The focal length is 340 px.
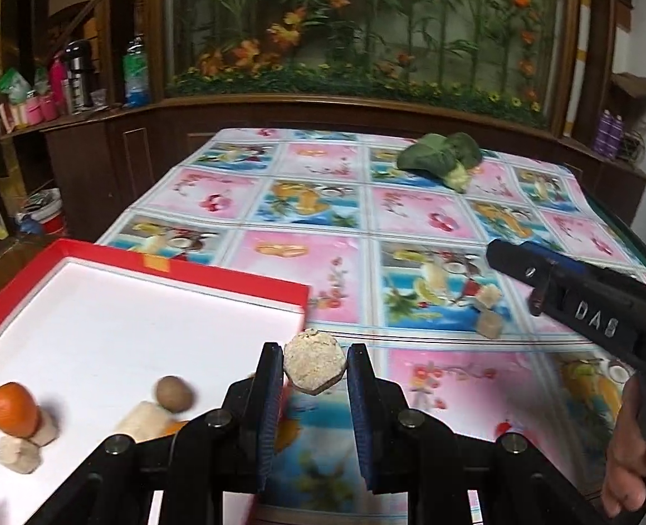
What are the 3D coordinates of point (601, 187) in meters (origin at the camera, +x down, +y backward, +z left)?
(-0.333, -1.134, -1.243)

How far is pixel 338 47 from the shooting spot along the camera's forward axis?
117.1 cm

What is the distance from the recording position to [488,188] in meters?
0.529

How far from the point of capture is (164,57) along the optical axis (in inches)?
45.46

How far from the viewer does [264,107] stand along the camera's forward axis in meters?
1.222

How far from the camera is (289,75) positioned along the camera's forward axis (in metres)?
1.235

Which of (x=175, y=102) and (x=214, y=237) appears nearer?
(x=214, y=237)

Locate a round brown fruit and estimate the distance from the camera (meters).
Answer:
(174, 392), 0.170 meters

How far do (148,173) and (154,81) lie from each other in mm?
420

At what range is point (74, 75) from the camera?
117.7cm

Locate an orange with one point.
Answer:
[14,408]

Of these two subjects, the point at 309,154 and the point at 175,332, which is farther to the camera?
the point at 309,154

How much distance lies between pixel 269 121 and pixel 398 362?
4.013ft

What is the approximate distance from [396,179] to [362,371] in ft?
1.514

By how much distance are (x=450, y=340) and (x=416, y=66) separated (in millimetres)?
1305

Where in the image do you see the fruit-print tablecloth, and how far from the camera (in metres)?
(330, 210), 0.415 metres

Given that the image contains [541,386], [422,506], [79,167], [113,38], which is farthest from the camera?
[79,167]

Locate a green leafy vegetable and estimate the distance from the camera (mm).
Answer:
(441, 155), 492 mm

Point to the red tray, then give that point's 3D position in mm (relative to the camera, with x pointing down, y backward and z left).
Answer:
[230, 274], at (9, -259, 71)

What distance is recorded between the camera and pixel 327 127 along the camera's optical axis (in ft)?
4.138

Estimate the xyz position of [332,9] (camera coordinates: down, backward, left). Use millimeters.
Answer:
(-974, -1060, -41)

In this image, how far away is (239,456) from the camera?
69 millimetres
